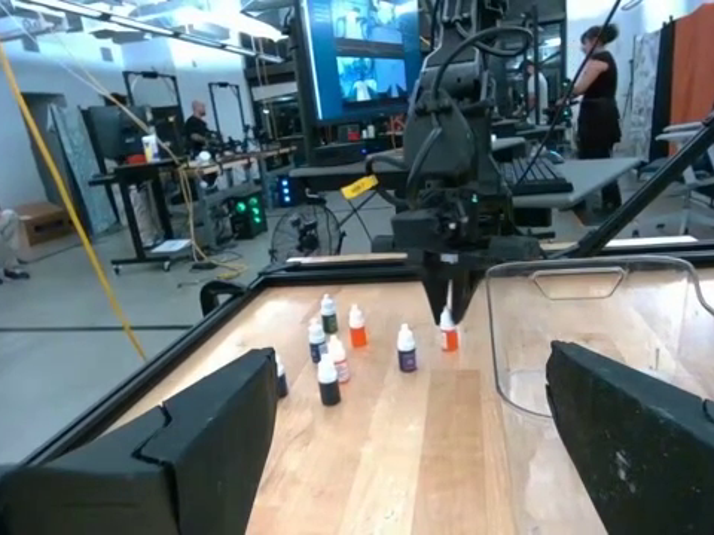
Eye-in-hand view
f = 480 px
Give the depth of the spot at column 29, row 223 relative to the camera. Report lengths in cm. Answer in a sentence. The depth of the spot at column 29, row 223 is 487 centimeters.
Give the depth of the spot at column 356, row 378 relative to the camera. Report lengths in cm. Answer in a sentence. The depth of the spot at column 356, row 378 is 50 centimeters.
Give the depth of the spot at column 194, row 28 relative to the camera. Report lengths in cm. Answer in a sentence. The depth of the spot at column 194, row 28 is 490 centimeters.
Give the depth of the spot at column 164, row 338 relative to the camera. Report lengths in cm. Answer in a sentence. The depth of the spot at column 164, row 338 is 267 centimeters.
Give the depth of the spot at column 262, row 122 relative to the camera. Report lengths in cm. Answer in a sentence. The depth of the spot at column 262, row 122 is 507 centimeters.
